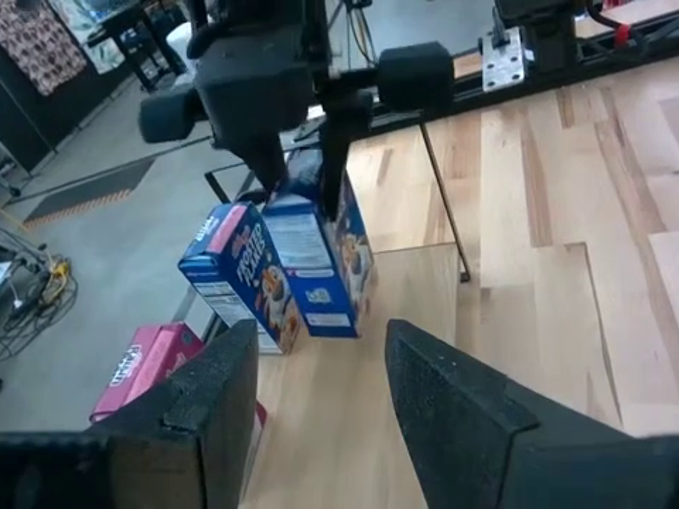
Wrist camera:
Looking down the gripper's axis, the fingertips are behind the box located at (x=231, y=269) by 23 centimeters.
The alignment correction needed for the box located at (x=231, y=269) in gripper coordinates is 5 centimeters left and 7 centimeters down.
